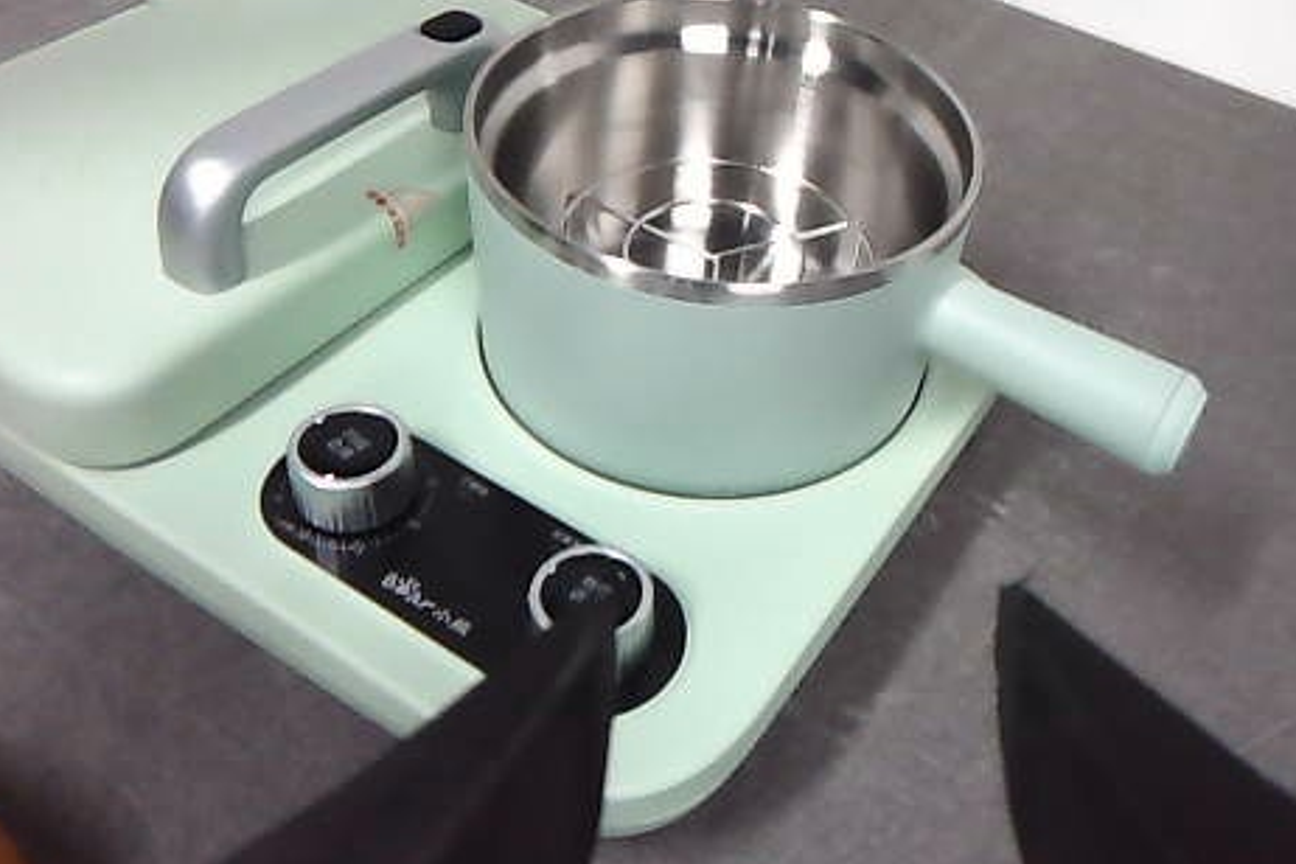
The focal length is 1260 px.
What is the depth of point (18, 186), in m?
0.400
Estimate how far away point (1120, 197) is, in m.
0.633
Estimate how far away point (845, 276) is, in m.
0.335
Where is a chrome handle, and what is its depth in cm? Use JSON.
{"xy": [251, 166], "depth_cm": 36.7}
